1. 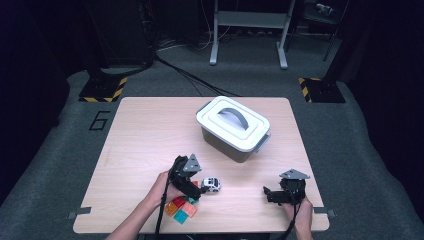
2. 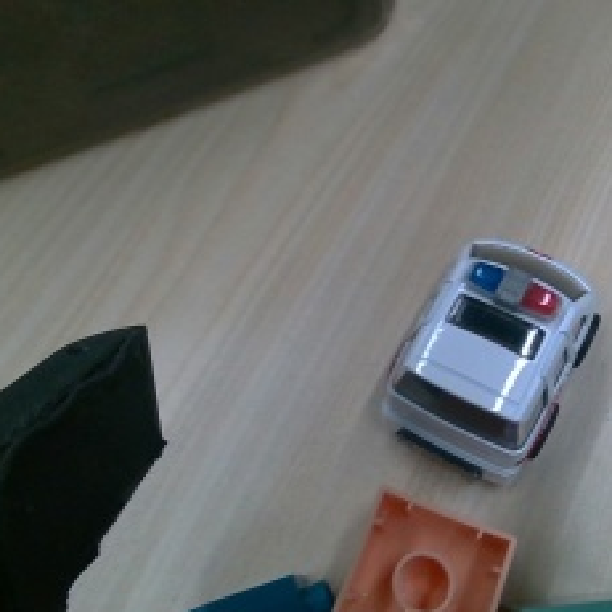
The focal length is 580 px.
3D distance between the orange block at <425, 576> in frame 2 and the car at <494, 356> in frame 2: 51 mm.
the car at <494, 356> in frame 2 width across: 38 mm.
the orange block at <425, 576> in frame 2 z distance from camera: 126 mm.
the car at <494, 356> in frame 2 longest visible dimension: 55 mm.
